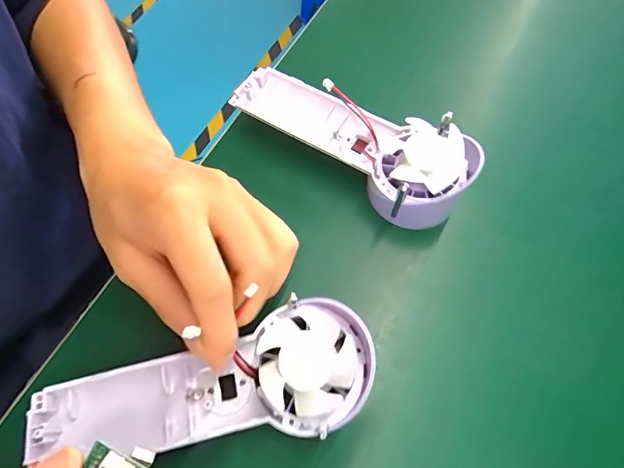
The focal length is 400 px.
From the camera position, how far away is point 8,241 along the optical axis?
0.253m

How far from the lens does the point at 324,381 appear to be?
195 millimetres

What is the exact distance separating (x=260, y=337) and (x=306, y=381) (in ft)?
0.129

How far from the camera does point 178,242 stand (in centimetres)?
17.8

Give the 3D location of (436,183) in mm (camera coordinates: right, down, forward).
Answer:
(75, -31, 239)

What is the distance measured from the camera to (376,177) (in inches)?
10.06

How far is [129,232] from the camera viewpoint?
19.5 cm

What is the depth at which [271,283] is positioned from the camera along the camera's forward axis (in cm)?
19.8

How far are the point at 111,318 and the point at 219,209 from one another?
0.400ft

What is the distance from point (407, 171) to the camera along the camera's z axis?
0.241 m

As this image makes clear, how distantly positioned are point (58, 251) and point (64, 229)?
0.016m

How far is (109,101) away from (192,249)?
5.89 inches

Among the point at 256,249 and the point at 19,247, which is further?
the point at 19,247

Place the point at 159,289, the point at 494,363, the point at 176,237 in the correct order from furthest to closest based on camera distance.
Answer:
the point at 494,363, the point at 159,289, the point at 176,237

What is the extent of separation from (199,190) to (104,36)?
21.3 cm

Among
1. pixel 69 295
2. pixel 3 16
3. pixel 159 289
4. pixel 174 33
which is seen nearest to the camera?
pixel 159 289

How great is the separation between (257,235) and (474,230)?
17.45 inches

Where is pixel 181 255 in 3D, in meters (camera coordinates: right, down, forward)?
(-0.057, 0.009, 0.177)

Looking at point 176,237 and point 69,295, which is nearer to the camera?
point 176,237

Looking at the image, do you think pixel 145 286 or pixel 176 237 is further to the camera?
pixel 145 286

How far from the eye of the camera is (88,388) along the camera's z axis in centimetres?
22.1

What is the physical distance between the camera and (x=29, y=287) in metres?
0.272

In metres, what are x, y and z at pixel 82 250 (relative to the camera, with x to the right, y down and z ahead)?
(-0.174, 0.012, 0.304)
